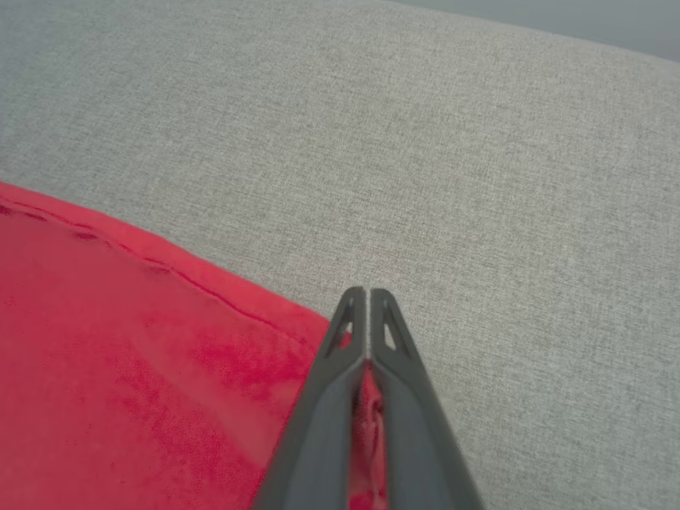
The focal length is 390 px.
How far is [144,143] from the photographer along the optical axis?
218mm

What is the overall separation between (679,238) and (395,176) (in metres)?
0.148

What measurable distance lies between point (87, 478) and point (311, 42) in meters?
0.262

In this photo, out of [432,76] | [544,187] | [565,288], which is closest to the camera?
[565,288]

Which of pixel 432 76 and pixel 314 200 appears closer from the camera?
pixel 314 200

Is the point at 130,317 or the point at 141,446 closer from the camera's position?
the point at 141,446

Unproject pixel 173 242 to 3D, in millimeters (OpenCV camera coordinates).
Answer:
(-83, -6, 194)

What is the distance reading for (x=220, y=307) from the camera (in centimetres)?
17.7

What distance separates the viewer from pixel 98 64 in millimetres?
246

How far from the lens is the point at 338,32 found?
25.6 centimetres

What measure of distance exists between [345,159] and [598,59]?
187mm

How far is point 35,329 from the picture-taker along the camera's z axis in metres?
0.180

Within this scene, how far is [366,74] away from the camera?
0.237 m

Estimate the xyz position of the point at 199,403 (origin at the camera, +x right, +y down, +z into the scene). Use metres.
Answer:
(-0.059, 0.063, 0.162)

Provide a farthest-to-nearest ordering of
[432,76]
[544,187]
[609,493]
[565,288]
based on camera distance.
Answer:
[432,76] → [544,187] → [565,288] → [609,493]

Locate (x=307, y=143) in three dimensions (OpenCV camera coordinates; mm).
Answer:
(-18, -61, 214)

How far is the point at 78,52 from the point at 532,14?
0.413 meters

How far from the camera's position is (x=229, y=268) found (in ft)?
0.613

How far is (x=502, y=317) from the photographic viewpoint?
6.82 inches

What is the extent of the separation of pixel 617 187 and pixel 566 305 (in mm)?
77

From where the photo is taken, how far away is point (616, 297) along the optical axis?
0.175m

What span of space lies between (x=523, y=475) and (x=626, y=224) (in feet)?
0.439

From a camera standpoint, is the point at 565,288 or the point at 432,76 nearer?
the point at 565,288
